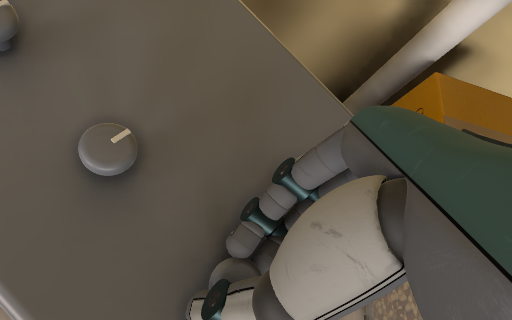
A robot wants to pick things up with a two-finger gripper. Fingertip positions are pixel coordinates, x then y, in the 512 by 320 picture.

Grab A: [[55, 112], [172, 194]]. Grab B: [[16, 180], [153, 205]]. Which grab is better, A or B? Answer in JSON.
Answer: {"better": "A", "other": "slips"}

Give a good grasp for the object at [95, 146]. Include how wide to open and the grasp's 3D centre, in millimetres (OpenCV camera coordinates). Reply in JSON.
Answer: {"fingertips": [[57, 165], [158, 153]], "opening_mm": 48, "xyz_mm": [-75, 0, 172]}

